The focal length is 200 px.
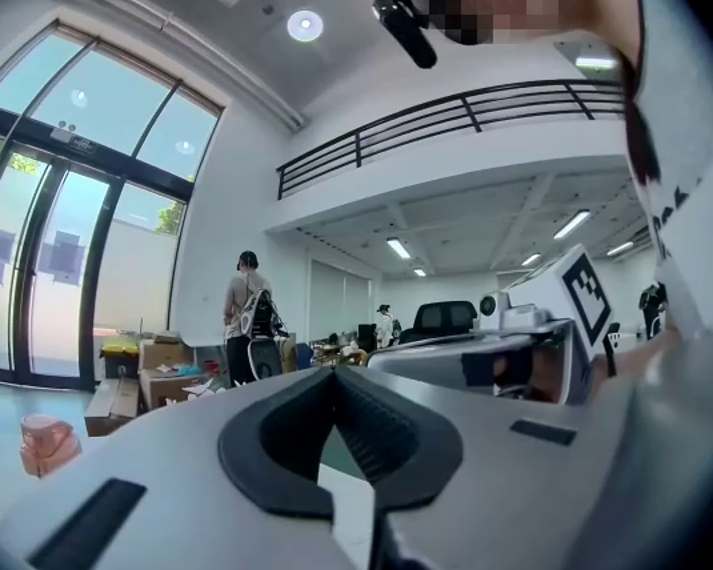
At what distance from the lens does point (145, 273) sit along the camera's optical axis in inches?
60.44

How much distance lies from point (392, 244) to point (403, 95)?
2.253m

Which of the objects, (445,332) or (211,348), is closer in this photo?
(445,332)

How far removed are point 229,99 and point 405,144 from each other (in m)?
2.809

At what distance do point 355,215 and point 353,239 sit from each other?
0.948 meters

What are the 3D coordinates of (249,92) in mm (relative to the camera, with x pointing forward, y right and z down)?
(2174, -1660, -3163)

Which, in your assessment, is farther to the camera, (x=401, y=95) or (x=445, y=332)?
(x=401, y=95)

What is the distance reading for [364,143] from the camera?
7.502 feet

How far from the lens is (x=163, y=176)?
5.139 ft

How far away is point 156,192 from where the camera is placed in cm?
155.9

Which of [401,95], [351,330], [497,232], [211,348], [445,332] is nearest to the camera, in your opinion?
[445,332]

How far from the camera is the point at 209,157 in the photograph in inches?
75.35

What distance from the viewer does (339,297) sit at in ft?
15.210

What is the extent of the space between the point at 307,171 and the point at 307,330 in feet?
8.714

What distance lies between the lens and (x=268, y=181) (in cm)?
278.2

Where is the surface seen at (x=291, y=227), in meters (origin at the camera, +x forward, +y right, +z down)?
(2.646, -0.908, -0.815)

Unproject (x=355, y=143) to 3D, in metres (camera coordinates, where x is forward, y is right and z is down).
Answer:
(2.279, 0.022, -1.848)

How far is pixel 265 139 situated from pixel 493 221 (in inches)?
159.12

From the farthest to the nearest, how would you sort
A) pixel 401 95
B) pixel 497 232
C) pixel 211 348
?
pixel 497 232
pixel 401 95
pixel 211 348

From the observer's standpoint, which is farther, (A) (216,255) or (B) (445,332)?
(A) (216,255)

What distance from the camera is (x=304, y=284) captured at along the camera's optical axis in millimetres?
3458

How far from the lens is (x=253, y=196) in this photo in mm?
2557

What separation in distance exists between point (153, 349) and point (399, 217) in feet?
10.131
